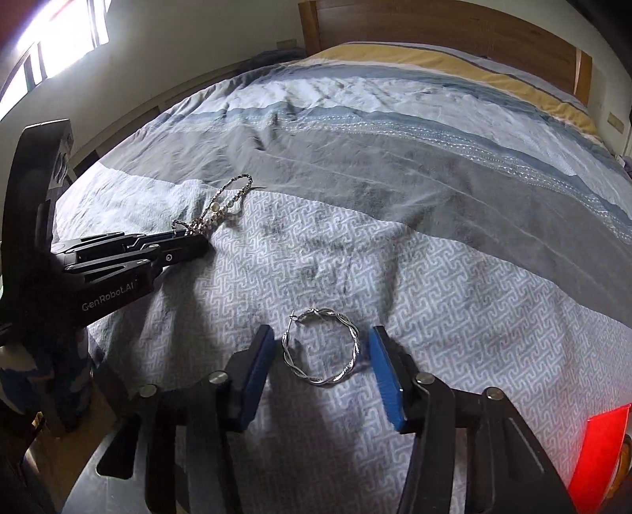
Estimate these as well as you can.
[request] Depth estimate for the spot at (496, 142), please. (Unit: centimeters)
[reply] The depth is 23.8 cm.
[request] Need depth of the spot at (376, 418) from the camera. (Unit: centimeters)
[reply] 8.9 cm, roughly.
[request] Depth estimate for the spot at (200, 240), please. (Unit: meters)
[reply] Roughly 0.155 m.
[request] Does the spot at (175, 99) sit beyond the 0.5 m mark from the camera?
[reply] Yes
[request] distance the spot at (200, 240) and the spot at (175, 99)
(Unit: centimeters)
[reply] Approximately 154.2 cm.
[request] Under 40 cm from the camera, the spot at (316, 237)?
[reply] Yes
